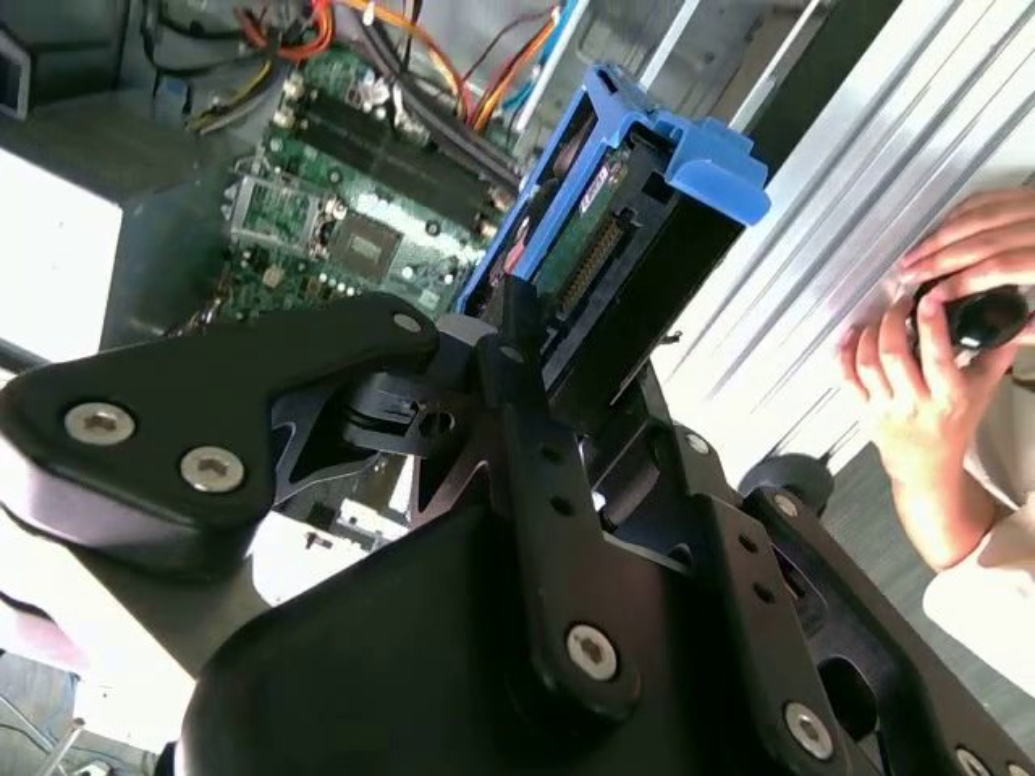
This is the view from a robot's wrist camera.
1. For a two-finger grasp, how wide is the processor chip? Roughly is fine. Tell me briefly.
A gripper closing on the processor chip needs an opening of about 4 centimeters.
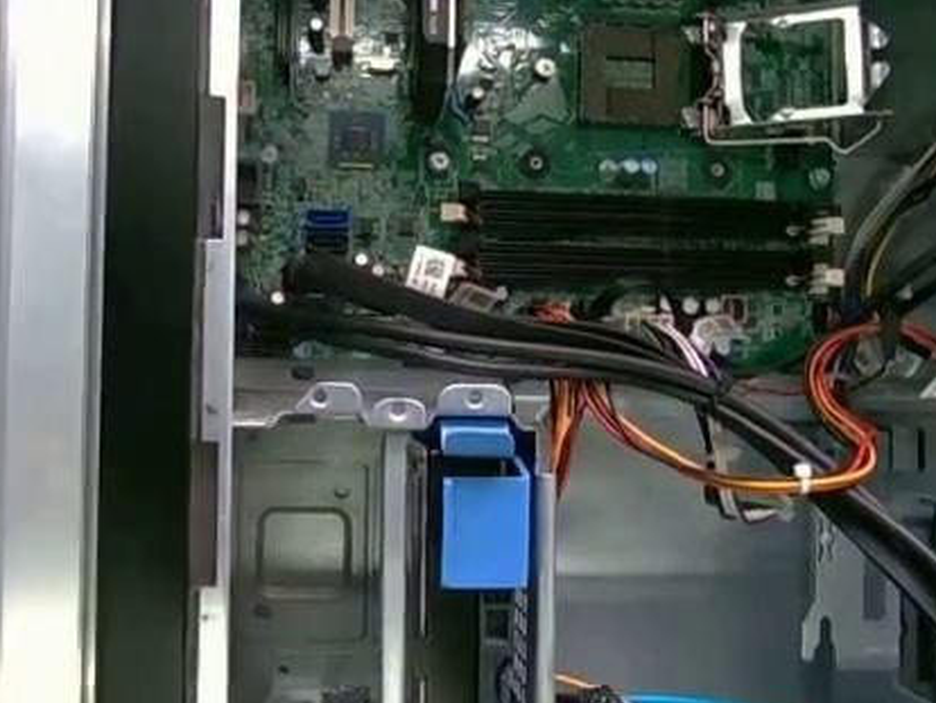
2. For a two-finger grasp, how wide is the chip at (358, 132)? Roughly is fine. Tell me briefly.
A gripper closing on the chip at (358, 132) needs an opening of about 2 centimeters.
